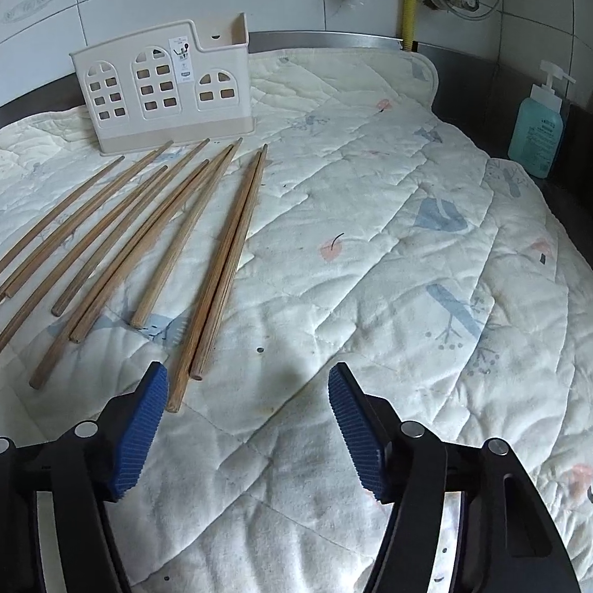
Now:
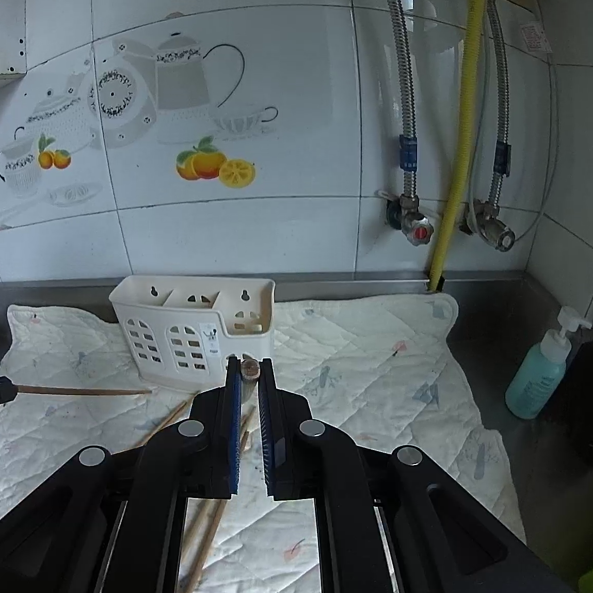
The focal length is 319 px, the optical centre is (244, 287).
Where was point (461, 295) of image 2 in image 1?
[437, 62]
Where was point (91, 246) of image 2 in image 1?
[48, 49]
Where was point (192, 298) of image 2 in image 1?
hidden
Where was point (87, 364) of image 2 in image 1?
[42, 168]
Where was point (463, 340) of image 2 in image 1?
[448, 116]
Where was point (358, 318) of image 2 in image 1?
[336, 67]
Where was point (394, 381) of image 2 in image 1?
[388, 124]
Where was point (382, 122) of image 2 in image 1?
out of view
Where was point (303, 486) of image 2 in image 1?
on the gripper
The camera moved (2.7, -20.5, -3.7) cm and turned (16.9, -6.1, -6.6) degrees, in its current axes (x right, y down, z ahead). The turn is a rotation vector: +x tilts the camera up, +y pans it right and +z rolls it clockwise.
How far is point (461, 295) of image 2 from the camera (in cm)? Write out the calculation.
Same point in image 1: (437, 62)
Lens distortion: too large to triangulate
Depth ≈ 39.5 cm
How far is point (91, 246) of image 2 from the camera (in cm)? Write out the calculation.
Same point in image 1: (48, 49)
Lens distortion: too large to triangulate
Depth ≈ 45.2 cm
